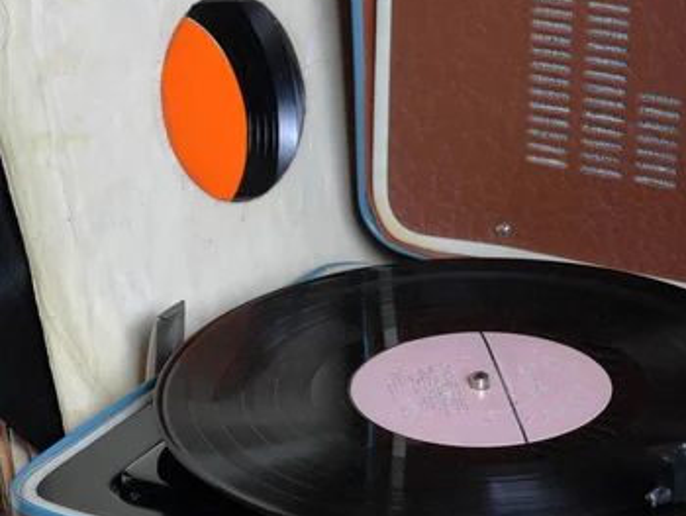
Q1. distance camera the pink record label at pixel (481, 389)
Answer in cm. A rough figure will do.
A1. 108 centimeters

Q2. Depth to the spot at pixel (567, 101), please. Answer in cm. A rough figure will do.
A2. 121 centimeters

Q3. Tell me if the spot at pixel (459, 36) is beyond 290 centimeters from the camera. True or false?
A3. false

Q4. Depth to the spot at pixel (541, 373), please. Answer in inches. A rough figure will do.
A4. 43 inches

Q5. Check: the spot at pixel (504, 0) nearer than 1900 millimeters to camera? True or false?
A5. true

